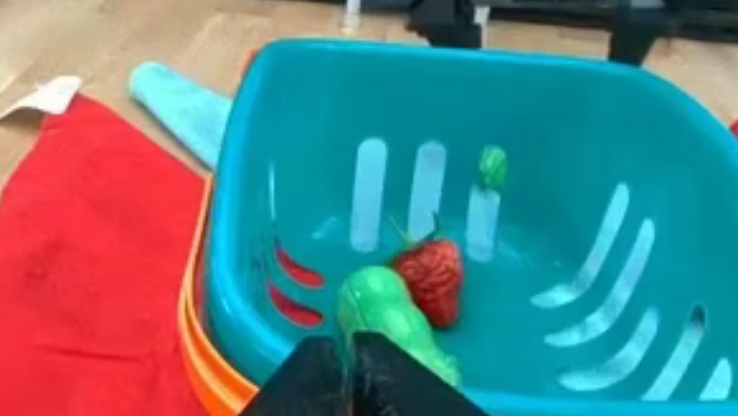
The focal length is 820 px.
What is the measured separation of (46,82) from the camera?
502mm

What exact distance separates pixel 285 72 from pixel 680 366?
0.579 ft

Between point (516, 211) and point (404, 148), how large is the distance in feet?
0.191

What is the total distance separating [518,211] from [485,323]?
0.064 meters

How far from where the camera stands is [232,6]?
2.194 feet

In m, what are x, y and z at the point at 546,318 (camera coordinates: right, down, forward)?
(0.072, 0.046, 0.347)

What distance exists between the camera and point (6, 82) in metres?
0.496

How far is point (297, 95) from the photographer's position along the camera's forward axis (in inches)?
13.39

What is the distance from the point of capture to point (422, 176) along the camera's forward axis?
14.99 inches

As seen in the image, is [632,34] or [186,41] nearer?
[632,34]

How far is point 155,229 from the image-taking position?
0.366m

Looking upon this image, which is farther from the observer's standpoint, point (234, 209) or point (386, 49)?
point (386, 49)

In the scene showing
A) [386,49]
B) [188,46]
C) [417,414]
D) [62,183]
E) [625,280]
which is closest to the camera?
[417,414]

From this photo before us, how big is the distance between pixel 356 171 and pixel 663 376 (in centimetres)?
15.6

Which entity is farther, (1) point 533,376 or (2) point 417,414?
(1) point 533,376

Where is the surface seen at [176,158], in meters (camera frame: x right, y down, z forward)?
(-0.101, -0.026, 0.421)

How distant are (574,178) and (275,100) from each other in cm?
13.3

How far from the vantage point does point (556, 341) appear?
33.4 centimetres

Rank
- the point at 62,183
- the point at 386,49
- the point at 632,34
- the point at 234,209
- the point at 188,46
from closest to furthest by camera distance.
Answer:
the point at 234,209
the point at 386,49
the point at 62,183
the point at 632,34
the point at 188,46

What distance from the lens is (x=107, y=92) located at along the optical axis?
0.498 m

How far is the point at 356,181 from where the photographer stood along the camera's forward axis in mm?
377

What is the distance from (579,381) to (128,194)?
219 millimetres

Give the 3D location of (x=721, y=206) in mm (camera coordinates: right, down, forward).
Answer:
(107, 0, 267)
